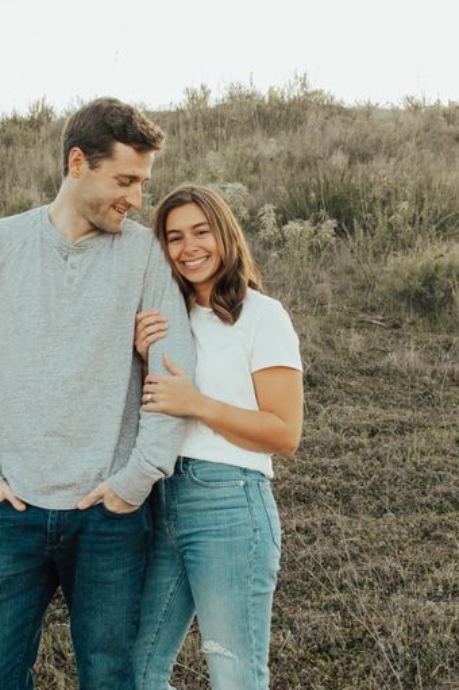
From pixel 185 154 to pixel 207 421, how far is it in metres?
11.3

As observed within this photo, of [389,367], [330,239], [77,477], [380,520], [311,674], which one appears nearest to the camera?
[77,477]

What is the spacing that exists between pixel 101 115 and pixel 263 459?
1053mm

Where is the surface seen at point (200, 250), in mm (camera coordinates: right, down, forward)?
(-81, -265, 2907)

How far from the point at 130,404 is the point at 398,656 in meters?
2.16

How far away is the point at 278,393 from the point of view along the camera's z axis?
288 cm

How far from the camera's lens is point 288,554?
5399 mm

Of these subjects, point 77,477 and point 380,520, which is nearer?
point 77,477

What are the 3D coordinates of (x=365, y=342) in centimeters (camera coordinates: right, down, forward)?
(110, -3, 856)

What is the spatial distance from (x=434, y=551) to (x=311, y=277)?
4.55 meters

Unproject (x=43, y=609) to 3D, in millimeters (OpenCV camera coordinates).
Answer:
(-501, 707, 2866)

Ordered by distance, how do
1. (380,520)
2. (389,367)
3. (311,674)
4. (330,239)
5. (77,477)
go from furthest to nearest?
(330,239) → (389,367) → (380,520) → (311,674) → (77,477)

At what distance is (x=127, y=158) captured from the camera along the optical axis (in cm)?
281

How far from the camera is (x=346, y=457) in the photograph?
6548 millimetres

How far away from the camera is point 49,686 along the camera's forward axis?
4.26 m

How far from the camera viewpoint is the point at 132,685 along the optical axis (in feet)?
9.45

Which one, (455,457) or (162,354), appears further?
(455,457)

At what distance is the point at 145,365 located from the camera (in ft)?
9.68

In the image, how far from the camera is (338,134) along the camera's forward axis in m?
14.0

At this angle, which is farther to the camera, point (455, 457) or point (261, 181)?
point (261, 181)

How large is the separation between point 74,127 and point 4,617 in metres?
1.32

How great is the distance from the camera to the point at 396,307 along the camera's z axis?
929 centimetres

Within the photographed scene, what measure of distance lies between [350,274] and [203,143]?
491 centimetres
